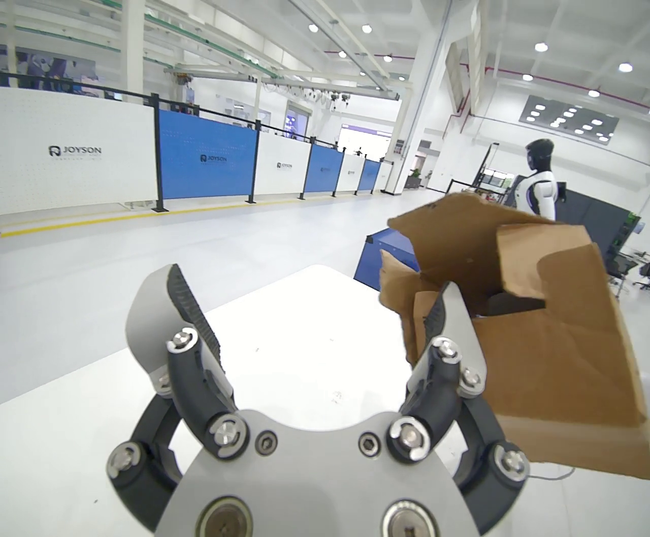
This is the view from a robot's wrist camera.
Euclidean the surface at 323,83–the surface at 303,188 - 3.58m.
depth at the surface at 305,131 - 6.08m.
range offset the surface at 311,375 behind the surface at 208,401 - 0.36m.
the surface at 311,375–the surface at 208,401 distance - 0.39m.
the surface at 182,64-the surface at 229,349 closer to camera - The surface at 229,349.
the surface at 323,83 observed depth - 5.98m.
